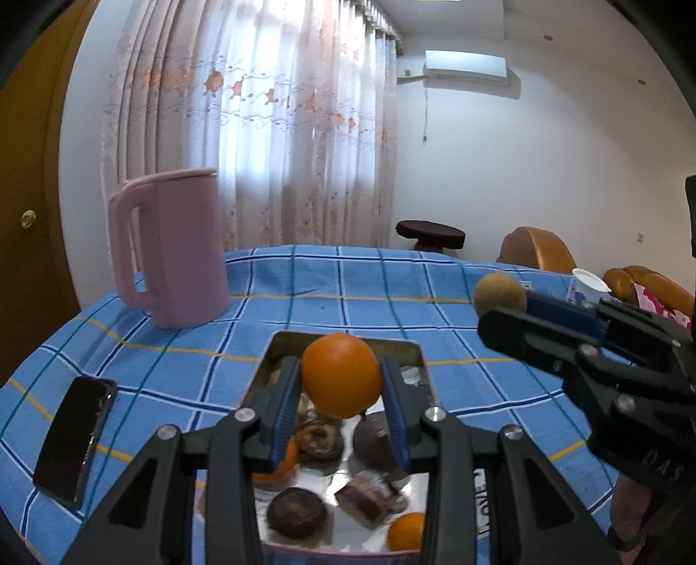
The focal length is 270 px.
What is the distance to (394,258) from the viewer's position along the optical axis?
0.472 metres

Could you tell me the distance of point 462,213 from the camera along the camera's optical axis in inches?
90.88

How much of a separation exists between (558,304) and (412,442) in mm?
94

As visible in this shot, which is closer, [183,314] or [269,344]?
[269,344]

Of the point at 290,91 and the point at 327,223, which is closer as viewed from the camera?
the point at 290,91

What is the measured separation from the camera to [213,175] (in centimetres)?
30.1

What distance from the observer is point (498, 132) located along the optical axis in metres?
1.817

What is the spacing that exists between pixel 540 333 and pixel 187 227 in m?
0.359

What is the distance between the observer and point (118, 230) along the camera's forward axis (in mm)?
211

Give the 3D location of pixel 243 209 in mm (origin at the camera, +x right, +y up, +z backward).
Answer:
(-458, 417, -1152)

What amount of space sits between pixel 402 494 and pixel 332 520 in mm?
55

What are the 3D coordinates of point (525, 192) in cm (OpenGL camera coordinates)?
(174.9, 99.1, -191.6)

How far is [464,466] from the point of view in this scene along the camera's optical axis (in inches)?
2.08

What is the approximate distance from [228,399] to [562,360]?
25.5 cm

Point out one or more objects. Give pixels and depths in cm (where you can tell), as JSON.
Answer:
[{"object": "shiny metal tray", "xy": [397, 351]}, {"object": "blue checked tablecloth", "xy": [348, 283], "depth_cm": 44.5}, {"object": "stool", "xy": [430, 235], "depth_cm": 202.1}, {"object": "black phone", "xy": [74, 439]}, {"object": "pink jug", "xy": [174, 248], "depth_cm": 28.8}, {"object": "white paper cup", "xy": [587, 285]}]

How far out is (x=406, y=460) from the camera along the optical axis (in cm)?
6.5

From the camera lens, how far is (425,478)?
6.42 inches

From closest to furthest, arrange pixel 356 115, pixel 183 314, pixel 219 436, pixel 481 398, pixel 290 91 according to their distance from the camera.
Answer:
pixel 219 436, pixel 481 398, pixel 183 314, pixel 290 91, pixel 356 115
